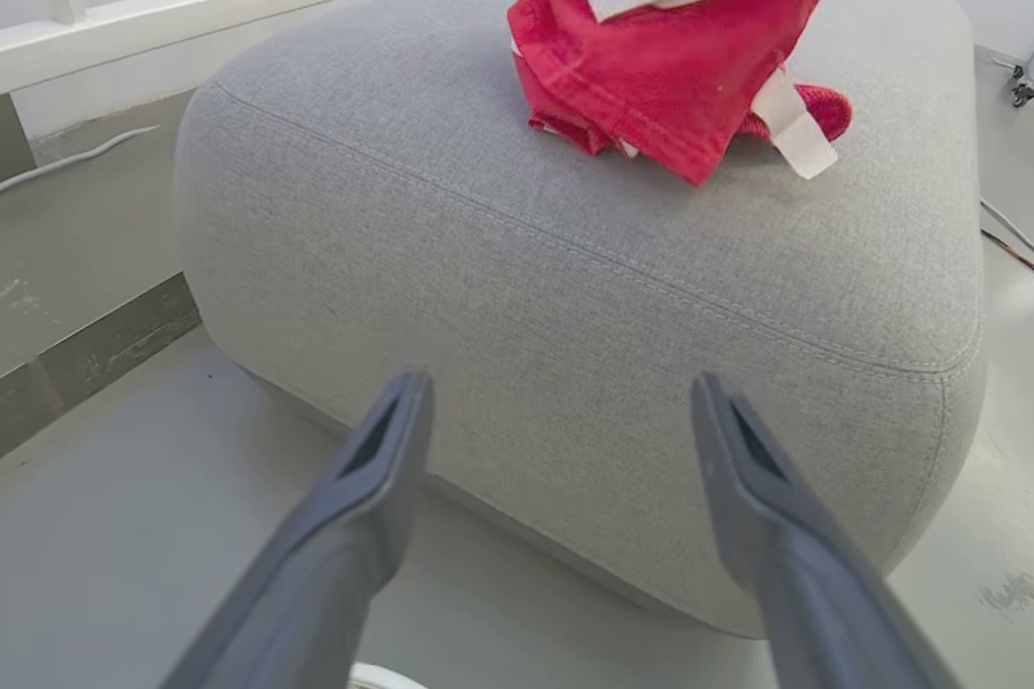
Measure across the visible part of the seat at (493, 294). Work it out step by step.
Physical size: about 51.8 cm
Edges: (193, 294), (984, 294)
Size in the image = 984 - 193 = 791 px
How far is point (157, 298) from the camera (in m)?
0.61
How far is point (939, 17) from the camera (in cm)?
74.5
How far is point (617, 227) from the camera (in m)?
0.34
